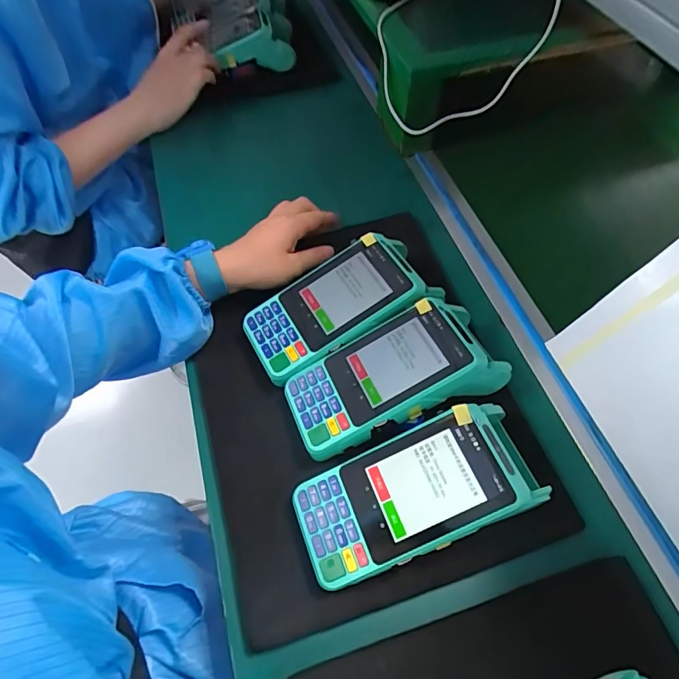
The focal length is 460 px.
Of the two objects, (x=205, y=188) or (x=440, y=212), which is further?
(x=205, y=188)

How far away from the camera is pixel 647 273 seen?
0.338 meters

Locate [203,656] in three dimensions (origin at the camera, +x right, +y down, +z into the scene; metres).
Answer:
(-0.105, 0.245, 0.357)

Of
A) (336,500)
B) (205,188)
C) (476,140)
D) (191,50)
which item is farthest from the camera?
(205,188)

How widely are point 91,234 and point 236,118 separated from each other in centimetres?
26.4

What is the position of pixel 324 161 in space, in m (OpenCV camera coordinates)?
(-0.025, -0.286, 0.743)

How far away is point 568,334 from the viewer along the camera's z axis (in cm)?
39.8

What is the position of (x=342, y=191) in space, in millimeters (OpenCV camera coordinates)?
(6, -264, 823)

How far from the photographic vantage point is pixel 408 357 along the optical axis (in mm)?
351

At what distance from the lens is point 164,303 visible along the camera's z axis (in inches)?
14.96

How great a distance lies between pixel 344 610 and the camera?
0.312m

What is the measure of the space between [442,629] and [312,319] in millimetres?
243

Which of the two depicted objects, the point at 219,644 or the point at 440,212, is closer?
the point at 219,644

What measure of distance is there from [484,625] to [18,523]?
30.1 cm

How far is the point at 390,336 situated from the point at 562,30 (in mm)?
337

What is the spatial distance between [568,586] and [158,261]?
0.384m

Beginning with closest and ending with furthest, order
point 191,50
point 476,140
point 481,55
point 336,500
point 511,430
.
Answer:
1. point 336,500
2. point 511,430
3. point 481,55
4. point 191,50
5. point 476,140

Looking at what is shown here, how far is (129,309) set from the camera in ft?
1.212

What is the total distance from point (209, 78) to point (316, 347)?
38.4cm

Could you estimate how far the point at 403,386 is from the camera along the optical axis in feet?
1.113

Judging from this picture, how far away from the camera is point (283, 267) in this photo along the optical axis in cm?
42.4

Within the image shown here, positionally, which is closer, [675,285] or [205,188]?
[675,285]

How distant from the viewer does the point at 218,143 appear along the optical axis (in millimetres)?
693
